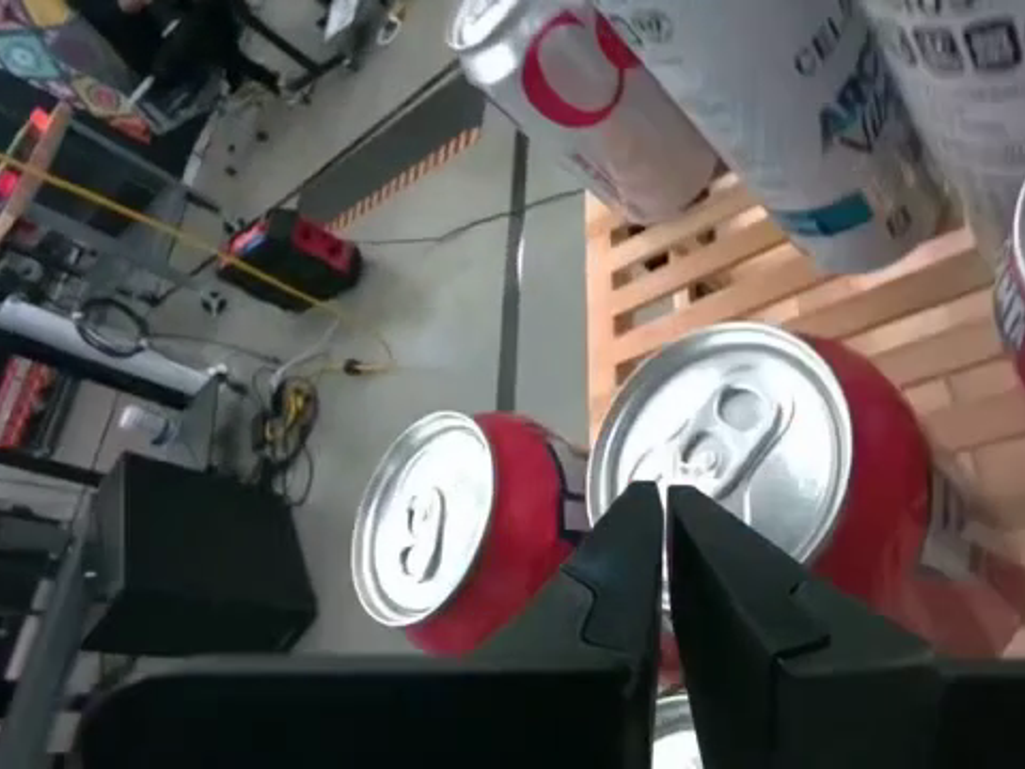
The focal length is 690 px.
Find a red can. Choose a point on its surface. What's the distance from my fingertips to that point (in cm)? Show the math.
Where the fingertips would meet: pixel (663, 511), depth ≈ 11.0 cm
Red can: pixel (472, 520), depth ≈ 15.8 cm
Forward = object depth - fingertip depth = 15.8 - 11.0 = 4.8 cm
Right of the fingertips ≈ -3.9 cm
Down from the fingertips ≈ 1.1 cm
Distance = √(forward² + right² + down²) = √(4.8² + (-3.9)² + 1.1²) = 6.3 cm
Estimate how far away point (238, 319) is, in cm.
327.0
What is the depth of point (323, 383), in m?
2.543
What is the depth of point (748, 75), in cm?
17.4
